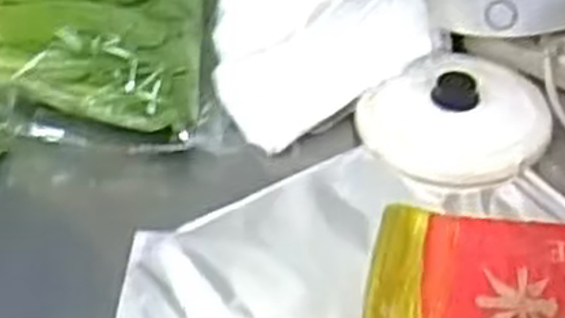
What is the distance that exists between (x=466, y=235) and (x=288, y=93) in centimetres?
18.4

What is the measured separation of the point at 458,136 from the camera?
76.3cm

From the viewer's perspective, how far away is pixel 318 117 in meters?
0.785

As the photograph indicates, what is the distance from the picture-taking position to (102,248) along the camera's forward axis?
732 mm

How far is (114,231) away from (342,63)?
216mm

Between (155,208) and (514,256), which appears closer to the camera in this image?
(514,256)

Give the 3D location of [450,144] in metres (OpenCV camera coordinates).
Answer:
(0.125, -0.011, 0.757)

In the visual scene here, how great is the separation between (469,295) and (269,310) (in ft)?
0.424

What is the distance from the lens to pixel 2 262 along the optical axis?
2.404 feet

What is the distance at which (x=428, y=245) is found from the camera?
669mm

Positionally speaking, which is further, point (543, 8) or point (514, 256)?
point (543, 8)

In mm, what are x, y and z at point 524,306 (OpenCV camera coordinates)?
(155, 94, 652)

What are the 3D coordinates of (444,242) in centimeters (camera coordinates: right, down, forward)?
(10.7, 5.5, 67.3)

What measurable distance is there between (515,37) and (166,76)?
281 millimetres

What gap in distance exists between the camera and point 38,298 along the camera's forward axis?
70.9 centimetres

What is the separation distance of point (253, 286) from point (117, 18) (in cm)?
23.8

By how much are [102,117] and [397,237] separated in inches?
9.49

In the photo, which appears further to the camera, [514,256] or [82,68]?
[82,68]

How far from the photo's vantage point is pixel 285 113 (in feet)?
2.558

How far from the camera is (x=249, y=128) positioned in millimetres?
789

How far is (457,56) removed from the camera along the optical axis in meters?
0.818
